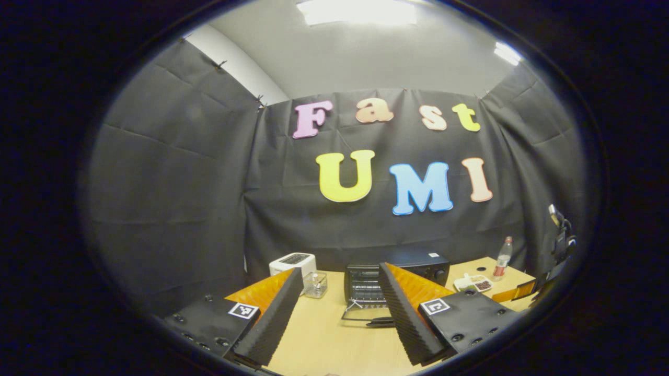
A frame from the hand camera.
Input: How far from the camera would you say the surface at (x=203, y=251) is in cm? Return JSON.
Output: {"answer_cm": 62.5}
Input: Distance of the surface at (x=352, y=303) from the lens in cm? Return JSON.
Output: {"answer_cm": 50.6}
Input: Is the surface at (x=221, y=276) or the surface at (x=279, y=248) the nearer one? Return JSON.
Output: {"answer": "surface at (x=221, y=276)"}
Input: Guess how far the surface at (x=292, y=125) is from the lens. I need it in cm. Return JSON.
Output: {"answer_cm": 117.1}
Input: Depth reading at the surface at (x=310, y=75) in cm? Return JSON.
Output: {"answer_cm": 202.5}
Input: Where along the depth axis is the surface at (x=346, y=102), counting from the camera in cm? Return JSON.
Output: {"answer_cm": 112.2}
